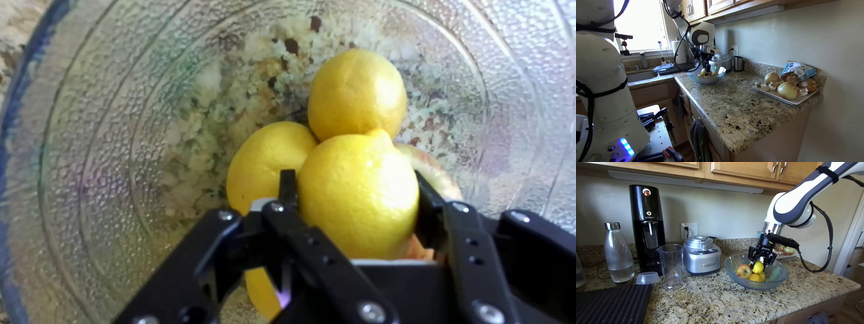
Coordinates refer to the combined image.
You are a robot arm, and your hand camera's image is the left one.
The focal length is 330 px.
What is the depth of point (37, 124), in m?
0.11
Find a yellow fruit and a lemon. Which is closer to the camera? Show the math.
Yellow fruit: pixel (260, 292), depth ~ 19.0 cm
Lemon: pixel (357, 97), depth ~ 16.8 cm
Comparison: 16.8 < 19.0
Closer to the camera: lemon
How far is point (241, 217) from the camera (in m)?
0.12
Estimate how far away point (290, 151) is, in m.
0.18
